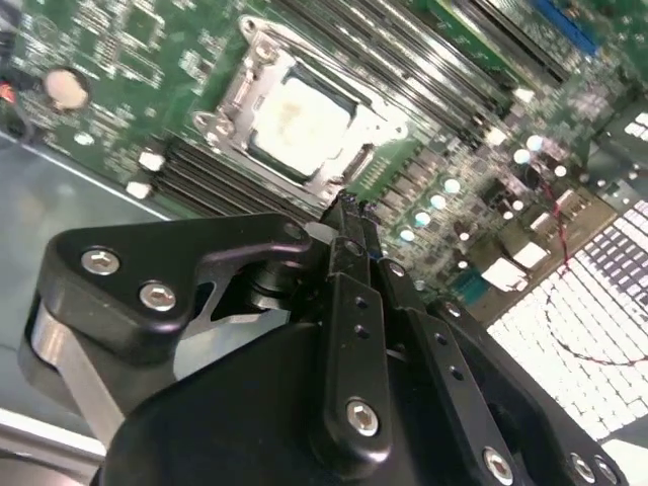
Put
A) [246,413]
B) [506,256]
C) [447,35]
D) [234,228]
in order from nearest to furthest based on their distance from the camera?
1. [246,413]
2. [234,228]
3. [447,35]
4. [506,256]

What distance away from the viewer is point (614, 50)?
20.0 cm

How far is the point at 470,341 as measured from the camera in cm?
10.5

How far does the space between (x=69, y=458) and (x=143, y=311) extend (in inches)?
4.17

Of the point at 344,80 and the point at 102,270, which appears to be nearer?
the point at 102,270

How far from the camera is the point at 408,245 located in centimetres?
26.5

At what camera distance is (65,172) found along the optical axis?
226 millimetres

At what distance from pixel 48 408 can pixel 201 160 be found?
5.73 inches

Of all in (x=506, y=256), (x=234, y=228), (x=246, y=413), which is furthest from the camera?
(x=506, y=256)

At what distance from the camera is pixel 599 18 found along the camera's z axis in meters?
0.192

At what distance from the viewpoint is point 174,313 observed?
68 millimetres

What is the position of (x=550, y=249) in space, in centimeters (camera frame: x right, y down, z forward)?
(13.6, 0.5, 23.8)

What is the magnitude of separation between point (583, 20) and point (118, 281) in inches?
9.23

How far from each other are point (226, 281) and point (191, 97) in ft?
0.507

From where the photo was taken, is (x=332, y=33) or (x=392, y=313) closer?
(x=392, y=313)

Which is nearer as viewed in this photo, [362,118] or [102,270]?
[102,270]

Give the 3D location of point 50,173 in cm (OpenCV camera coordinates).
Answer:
(-15.0, -3.7, 21.9)

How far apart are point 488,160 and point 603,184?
64 mm

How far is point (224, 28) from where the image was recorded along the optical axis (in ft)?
0.647

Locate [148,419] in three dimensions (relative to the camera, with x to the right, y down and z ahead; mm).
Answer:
(-24, 24, 54)

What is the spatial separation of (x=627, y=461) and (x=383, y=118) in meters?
0.187

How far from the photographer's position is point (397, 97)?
0.214 m

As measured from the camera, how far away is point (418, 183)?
24.0 centimetres
